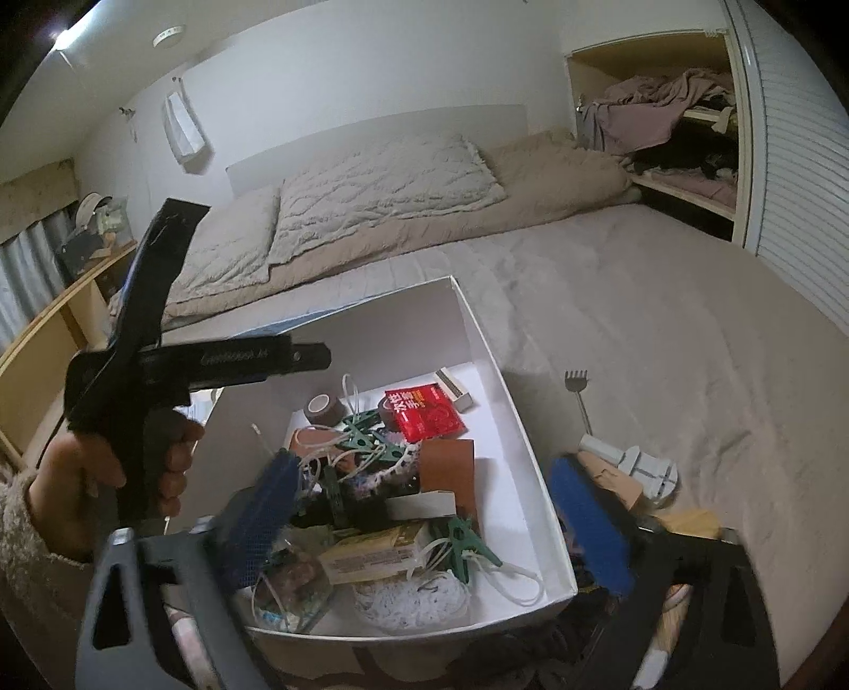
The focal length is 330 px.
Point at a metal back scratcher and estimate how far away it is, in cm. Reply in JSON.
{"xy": [580, 396], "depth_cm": 35.0}
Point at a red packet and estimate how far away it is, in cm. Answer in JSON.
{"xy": [425, 413], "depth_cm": 31.5}
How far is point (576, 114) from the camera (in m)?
0.930
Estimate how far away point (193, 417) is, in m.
0.416
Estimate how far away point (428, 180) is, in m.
0.811
